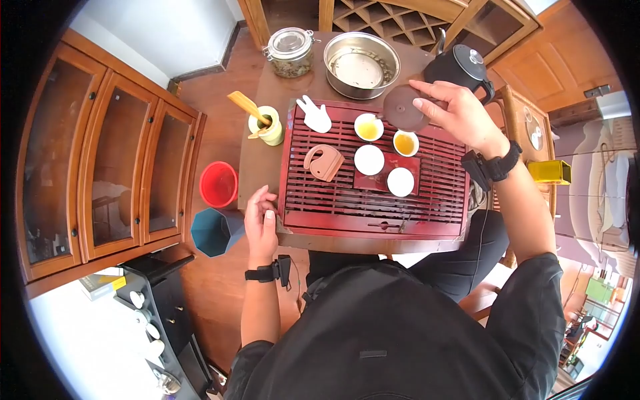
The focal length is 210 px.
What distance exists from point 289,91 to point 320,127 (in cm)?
15.8

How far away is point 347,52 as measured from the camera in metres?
0.411

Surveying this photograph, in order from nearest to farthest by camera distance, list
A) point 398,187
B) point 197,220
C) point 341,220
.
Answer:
point 398,187 < point 341,220 < point 197,220

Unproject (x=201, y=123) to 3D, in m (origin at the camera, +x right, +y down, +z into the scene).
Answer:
(-0.782, -0.492, 1.006)

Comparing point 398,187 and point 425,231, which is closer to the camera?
point 398,187

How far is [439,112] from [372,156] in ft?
0.476

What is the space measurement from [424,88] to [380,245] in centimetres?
33.9

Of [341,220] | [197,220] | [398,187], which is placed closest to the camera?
[398,187]

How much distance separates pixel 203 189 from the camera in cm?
89.4

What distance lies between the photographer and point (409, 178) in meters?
0.358

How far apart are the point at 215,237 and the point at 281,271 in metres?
0.710

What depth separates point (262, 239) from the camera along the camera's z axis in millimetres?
366

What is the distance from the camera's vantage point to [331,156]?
1.269 ft

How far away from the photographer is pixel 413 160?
396mm

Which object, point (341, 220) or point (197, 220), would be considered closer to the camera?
point (341, 220)

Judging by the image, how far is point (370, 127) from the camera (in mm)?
369

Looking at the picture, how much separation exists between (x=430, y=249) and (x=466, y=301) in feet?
4.292

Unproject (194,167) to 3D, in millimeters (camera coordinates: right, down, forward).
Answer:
(-819, -221, 1037)

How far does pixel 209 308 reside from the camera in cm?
108.8

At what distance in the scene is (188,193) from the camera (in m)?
1.021

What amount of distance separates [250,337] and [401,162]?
48.1 centimetres

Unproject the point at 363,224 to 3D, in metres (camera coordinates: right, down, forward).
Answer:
(0.068, 0.041, 0.403)

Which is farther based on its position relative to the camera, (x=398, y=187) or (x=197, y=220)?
(x=197, y=220)
